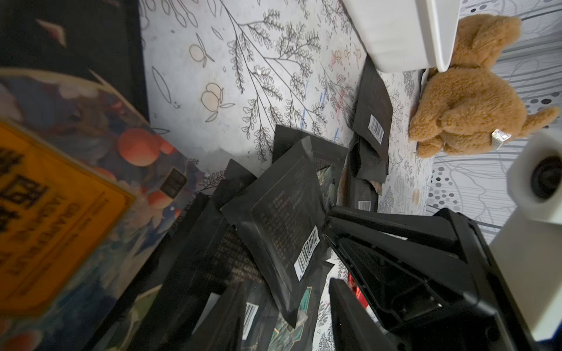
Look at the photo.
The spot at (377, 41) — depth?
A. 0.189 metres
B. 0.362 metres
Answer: A. 0.189 metres
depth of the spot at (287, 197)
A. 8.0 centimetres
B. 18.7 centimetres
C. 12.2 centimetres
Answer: C. 12.2 centimetres
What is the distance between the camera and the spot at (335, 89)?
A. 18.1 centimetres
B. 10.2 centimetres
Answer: A. 18.1 centimetres
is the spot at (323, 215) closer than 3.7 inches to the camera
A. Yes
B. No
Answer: B. No
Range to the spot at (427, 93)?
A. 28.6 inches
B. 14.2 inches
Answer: B. 14.2 inches
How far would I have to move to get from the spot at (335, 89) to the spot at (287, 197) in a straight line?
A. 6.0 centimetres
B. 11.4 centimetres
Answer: B. 11.4 centimetres
